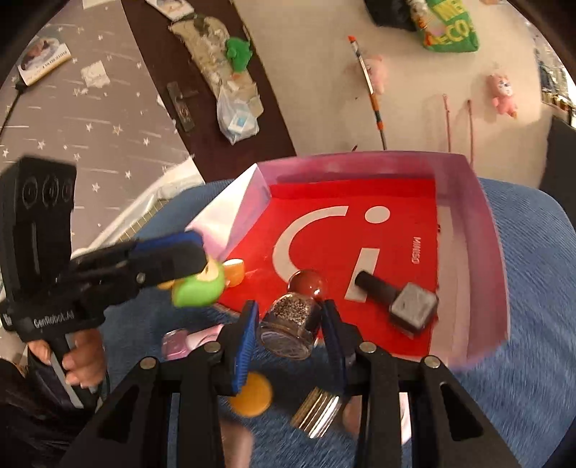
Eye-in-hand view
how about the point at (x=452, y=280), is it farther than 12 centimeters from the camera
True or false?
true
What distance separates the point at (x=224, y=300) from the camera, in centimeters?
24.1 centimeters
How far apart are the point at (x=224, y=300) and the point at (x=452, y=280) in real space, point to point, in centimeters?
24.2 centimeters
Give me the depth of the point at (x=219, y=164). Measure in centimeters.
98.8 centimeters
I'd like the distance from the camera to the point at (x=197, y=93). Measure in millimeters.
779 millimeters
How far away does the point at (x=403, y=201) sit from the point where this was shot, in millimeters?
251 millimeters
